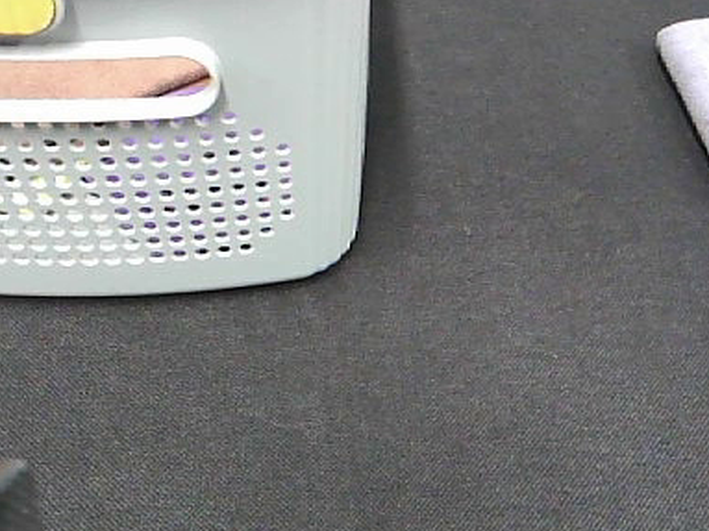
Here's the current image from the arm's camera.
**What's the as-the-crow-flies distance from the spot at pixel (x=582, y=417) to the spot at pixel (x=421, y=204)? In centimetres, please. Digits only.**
14.5

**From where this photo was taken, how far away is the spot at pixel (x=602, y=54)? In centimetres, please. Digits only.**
56.6

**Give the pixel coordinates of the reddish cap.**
no reddish cap in view

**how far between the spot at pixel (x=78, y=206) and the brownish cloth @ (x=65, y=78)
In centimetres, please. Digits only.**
5.3

